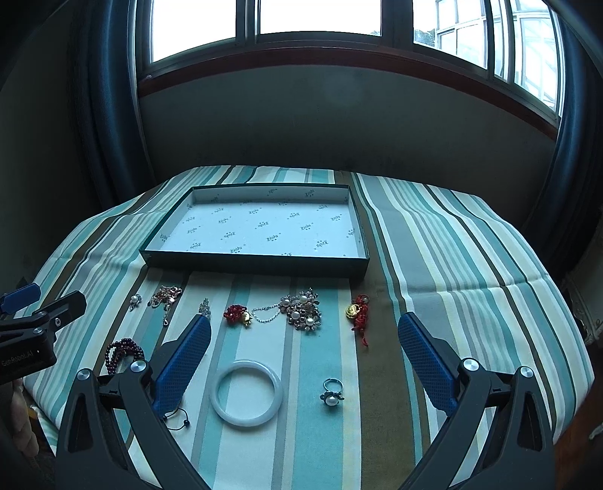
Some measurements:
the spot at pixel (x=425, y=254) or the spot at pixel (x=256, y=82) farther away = The spot at pixel (x=256, y=82)
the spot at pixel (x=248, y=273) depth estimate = 304 millimeters
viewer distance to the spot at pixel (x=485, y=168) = 724 millimeters
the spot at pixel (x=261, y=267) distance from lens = 293 millimeters
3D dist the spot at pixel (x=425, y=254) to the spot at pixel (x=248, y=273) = 272 millimeters
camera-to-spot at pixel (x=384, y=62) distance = 555 millimeters
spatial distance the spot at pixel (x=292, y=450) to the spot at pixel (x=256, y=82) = 948 millimeters
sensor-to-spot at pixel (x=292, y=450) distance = 146 millimeters
